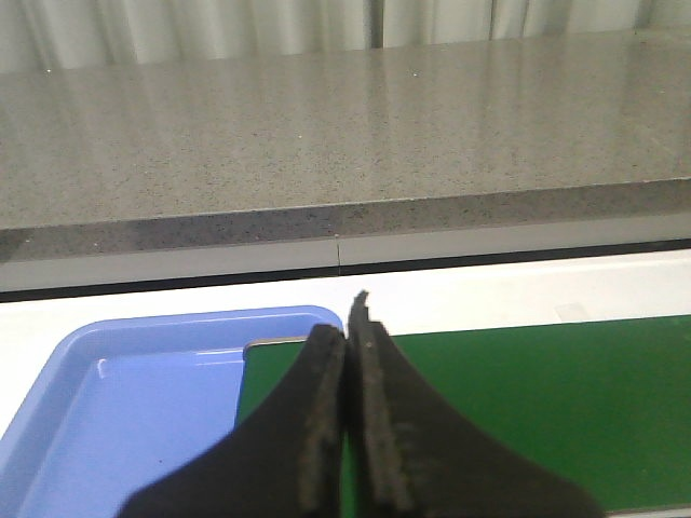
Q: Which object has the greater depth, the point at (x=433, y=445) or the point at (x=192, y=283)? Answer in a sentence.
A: From the camera's viewpoint, the farther of the point at (x=433, y=445) and the point at (x=192, y=283) is the point at (x=192, y=283).
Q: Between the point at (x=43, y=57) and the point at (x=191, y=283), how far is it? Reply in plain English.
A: Straight-line distance, the point at (x=191, y=283) to the point at (x=43, y=57): 30.1 inches.
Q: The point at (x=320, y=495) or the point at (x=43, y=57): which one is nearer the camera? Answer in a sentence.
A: Checking the point at (x=320, y=495) against the point at (x=43, y=57), the one with less depth is the point at (x=320, y=495).
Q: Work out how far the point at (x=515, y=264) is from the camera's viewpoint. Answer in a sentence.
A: The distance between the lens and the point at (x=515, y=264) is 24.0 inches.
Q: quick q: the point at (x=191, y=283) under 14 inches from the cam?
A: no
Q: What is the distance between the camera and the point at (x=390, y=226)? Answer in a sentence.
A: Seen from the camera, the point at (x=390, y=226) lies at a depth of 22.7 inches.
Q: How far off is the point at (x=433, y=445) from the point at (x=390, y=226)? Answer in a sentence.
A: The direct distance between the point at (x=390, y=226) and the point at (x=433, y=445) works out to 20.1 inches.
